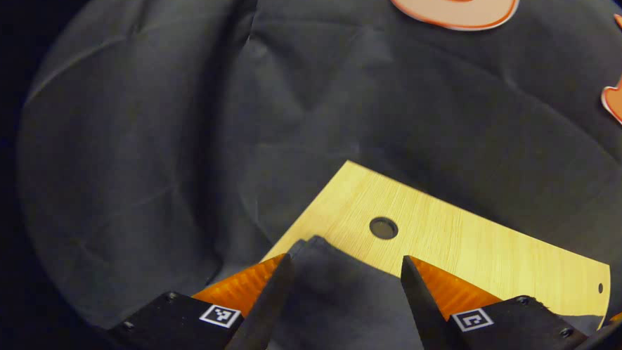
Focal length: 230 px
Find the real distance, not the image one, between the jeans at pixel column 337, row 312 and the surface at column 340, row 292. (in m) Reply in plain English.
Going straight from the jeans at pixel column 337, row 312 to the surface at column 340, row 292 covers 0.039 m.

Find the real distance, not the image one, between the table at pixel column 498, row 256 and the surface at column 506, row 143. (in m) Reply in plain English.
Going straight from the table at pixel column 498, row 256 to the surface at column 506, row 143 covers 0.277 m.

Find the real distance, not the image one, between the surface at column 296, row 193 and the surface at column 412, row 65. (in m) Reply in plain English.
Going straight from the surface at column 296, row 193 to the surface at column 412, row 65 covers 0.517 m.

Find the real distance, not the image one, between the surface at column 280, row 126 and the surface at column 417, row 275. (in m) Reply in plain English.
Going straight from the surface at column 280, row 126 to the surface at column 417, row 275 covers 0.560 m.

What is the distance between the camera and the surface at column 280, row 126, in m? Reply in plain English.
The range from the camera to the surface at column 280, row 126 is 0.605 m.

